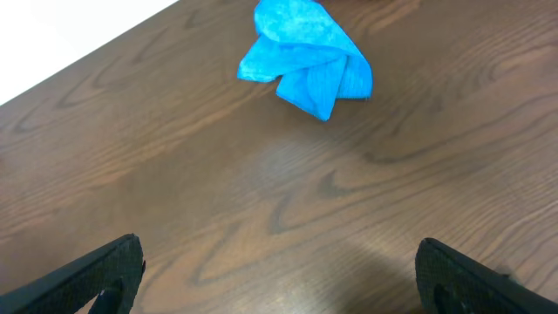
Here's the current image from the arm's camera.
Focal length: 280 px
Q1. Do we move right or left to line up with the blue cloth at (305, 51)?
A1. Right.

Q2. distance camera the blue cloth
A2. About 18.6 inches.

